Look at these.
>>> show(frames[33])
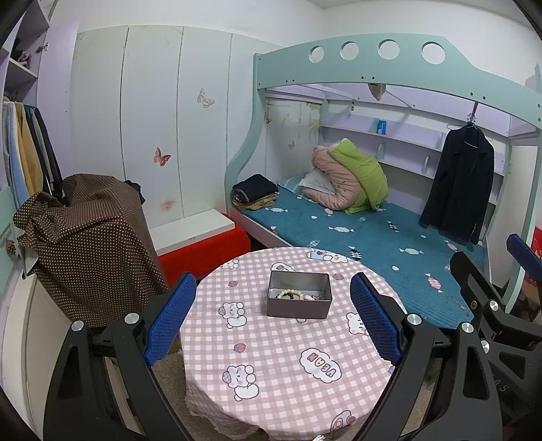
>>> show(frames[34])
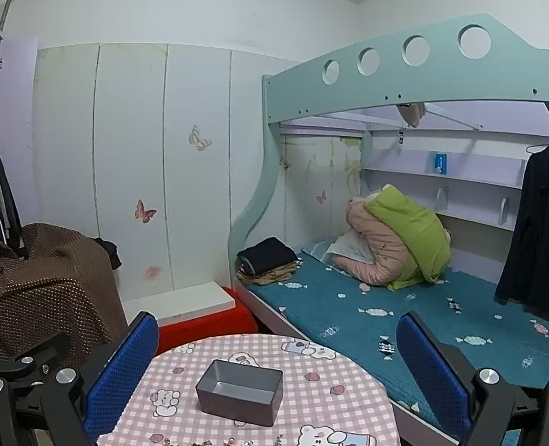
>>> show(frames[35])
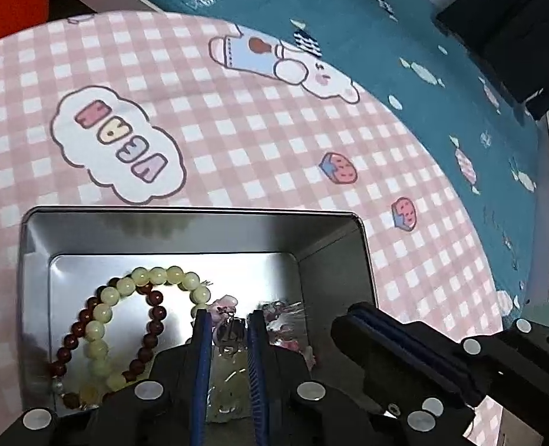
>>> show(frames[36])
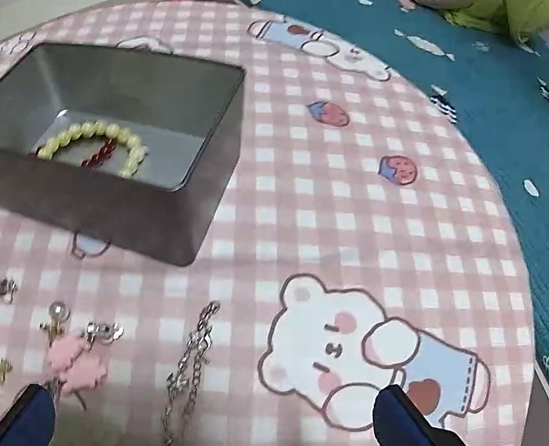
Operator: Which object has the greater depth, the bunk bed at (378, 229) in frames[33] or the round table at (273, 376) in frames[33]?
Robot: the bunk bed
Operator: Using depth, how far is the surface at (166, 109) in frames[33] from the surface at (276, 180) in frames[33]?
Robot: 1.19 metres
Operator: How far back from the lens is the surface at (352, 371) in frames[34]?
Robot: 0.56 metres
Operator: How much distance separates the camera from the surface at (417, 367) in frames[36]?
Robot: 0.20 metres
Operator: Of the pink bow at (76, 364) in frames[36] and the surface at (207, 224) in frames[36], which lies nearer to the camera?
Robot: the pink bow at (76, 364) in frames[36]
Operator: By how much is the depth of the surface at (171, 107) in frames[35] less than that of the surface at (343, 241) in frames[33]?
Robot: 1.02 metres
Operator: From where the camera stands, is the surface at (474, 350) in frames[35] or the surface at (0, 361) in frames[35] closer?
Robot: the surface at (474, 350) in frames[35]
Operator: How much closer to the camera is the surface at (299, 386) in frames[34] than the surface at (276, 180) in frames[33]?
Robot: 1.48 metres
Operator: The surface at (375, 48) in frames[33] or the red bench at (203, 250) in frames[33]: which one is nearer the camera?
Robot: the surface at (375, 48) in frames[33]
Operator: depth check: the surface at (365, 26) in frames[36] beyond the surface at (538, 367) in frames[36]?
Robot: yes
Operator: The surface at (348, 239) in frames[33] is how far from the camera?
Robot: 1.27 metres
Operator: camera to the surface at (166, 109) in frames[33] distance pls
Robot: 1.15 metres
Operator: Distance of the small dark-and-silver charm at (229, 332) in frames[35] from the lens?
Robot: 0.12 metres
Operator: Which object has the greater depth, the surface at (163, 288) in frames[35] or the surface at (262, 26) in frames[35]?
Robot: the surface at (262, 26) in frames[35]
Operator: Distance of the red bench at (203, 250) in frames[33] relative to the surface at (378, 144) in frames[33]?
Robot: 1.72 metres
